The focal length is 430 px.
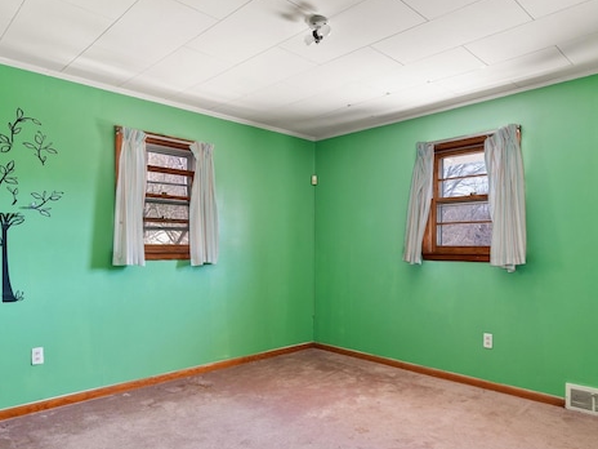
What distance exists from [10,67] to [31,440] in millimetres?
2579

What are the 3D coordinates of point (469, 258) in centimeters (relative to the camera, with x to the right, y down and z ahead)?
(153, 31, 387)

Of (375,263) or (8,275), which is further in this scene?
(375,263)

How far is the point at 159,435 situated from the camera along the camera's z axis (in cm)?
269

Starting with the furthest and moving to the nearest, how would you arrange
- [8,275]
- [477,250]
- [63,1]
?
[477,250] > [8,275] > [63,1]

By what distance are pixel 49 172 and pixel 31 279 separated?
822mm

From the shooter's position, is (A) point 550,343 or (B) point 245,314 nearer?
(A) point 550,343

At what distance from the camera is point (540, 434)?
278 centimetres

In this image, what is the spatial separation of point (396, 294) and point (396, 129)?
171 centimetres

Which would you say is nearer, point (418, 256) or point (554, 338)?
point (554, 338)

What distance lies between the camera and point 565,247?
3.36 m

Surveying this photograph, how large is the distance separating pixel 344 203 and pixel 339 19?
2.59 metres

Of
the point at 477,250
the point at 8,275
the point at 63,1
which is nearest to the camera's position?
the point at 63,1

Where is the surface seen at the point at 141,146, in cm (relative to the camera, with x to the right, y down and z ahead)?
(-137, -67, 368)

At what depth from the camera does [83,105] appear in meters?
3.45

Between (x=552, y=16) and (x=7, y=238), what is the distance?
3793 millimetres

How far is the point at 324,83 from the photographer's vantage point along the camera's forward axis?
11.6 ft

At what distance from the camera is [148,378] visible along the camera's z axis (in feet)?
12.2

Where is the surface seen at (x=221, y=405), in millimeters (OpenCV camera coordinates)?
(-603, 1399, 3221)

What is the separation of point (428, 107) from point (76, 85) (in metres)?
3.10

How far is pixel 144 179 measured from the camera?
3668mm

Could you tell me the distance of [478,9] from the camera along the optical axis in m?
2.44

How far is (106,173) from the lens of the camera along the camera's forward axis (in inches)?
140
